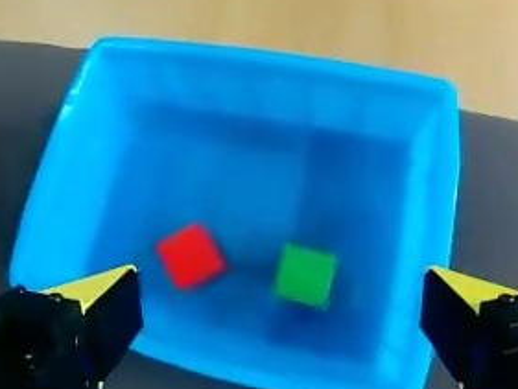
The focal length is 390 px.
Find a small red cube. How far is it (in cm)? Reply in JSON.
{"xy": [190, 253], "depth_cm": 21.1}
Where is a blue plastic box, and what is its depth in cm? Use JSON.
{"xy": [271, 150], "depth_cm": 26.4}
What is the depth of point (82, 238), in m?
0.230
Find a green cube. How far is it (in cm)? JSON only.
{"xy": [305, 270], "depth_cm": 20.5}
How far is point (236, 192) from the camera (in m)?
0.256
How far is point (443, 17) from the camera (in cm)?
118.0
